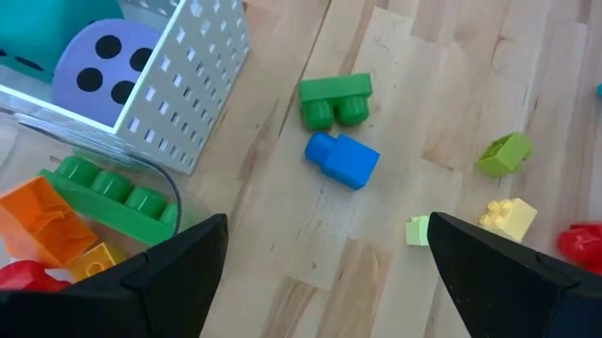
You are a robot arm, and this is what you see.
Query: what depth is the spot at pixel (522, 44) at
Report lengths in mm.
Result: Around 314 mm.
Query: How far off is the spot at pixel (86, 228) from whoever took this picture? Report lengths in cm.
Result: Around 23.8 cm.
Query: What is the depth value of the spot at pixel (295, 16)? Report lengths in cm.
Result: Around 31.1 cm.
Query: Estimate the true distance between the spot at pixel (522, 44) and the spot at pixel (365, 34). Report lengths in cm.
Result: Around 16.5 cm.
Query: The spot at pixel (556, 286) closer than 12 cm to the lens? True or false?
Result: True.
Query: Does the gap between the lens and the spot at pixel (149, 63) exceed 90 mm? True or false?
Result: True.
